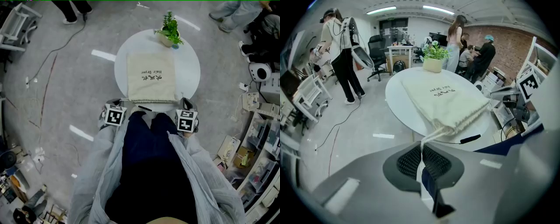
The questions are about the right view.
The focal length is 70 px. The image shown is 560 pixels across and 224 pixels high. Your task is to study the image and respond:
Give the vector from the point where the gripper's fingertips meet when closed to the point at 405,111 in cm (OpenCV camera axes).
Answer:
(-5.0, -5.0, 6.6)

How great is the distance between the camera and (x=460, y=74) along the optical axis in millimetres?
1990

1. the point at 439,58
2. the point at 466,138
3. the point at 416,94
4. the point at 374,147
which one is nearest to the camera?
the point at 466,138

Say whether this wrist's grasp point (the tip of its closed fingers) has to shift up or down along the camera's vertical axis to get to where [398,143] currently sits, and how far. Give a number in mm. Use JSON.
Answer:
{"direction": "down", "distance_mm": 335}

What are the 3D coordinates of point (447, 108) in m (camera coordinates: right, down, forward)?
(0.071, -0.003, 0.170)

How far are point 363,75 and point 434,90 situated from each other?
2.617 meters

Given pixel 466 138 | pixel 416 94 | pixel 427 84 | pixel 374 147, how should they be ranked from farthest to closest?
pixel 374 147, pixel 427 84, pixel 416 94, pixel 466 138

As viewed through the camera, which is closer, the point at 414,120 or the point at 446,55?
the point at 414,120

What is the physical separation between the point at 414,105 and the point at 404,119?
52mm

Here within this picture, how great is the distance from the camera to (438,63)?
335 millimetres

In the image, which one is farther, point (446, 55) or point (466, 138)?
point (446, 55)

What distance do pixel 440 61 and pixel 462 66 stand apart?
2.000 metres

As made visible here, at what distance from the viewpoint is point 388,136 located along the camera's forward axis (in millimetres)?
718

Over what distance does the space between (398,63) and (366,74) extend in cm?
126.9

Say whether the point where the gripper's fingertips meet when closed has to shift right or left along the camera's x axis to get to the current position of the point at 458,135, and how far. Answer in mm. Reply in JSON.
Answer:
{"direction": "right", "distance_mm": 87}

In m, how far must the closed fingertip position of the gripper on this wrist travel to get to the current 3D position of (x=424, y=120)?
0.062

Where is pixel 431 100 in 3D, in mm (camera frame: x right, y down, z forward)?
(33, -29, 197)

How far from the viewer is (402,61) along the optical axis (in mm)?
1477

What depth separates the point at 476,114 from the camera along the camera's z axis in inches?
6.93

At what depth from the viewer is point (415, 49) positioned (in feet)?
8.314

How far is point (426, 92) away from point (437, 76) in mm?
174

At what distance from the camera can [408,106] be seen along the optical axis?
0.187 metres

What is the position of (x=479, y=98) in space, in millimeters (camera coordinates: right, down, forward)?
(286, -55, 255)

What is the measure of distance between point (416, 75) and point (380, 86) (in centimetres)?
135.1

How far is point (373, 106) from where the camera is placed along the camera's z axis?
3.104 feet

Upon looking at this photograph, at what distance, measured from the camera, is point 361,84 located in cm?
131.9
